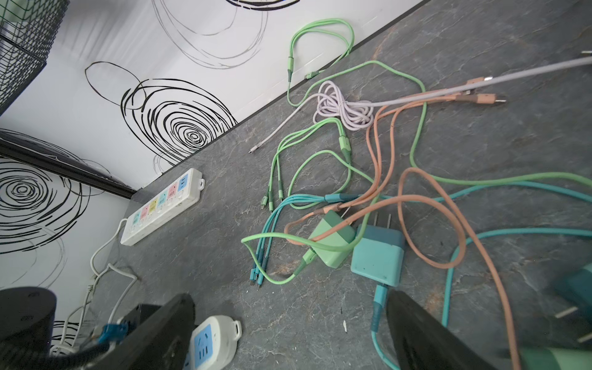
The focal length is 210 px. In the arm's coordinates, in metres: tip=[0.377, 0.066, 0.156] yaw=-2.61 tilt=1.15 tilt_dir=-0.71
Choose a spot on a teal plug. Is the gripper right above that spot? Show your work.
Teal plug: pixel (377, 260)
Going straight down, the gripper lands at: (371, 312)
Gap right in the picture: about 0.016 m
Gap up in the picture: about 0.038 m
Picture right, in the arm's axes = (cos(yaw), sin(yaw)) = (cos(-2.61), sin(-2.61)) = (-0.862, -0.507)
Picture up, in the arm's axes = (-sin(yaw), cos(yaw)) = (0.507, -0.862)
Move = gap right * picture right + gap up * picture up = 0.016 * (-0.862, -0.507) + 0.038 * (0.507, -0.862) = (0.005, -0.041) m
New position = tip + move = (0.377, 0.066) + (0.005, -0.041) = (0.382, 0.025) m
Length of the move = sqrt(0.005^2 + (-0.041)^2) = 0.041 m
Lined up (within 0.02 m)? 0.041 >= 0.02, so no
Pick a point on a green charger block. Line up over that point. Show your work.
Green charger block: pixel (344, 236)
Going straight down, the gripper lands at: (371, 312)
Gap right in the picture: about -0.010 m
Gap up in the picture: about 0.063 m
Picture right, in the arm's axes = (cos(yaw), sin(yaw)) = (cos(-2.61), sin(-2.61)) = (-0.862, -0.507)
Picture up, in the arm's axes = (-sin(yaw), cos(yaw)) = (0.507, -0.862)
Move = gap right * picture right + gap up * picture up = -0.010 * (-0.862, -0.507) + 0.063 * (0.507, -0.862) = (0.041, -0.049) m
New position = tip + move = (0.377, 0.066) + (0.041, -0.049) = (0.418, 0.017) m
Length of the move = sqrt(0.041^2 + (-0.049)^2) = 0.064 m
Lined up already (within 0.02 m)? 0.064 >= 0.02, so no
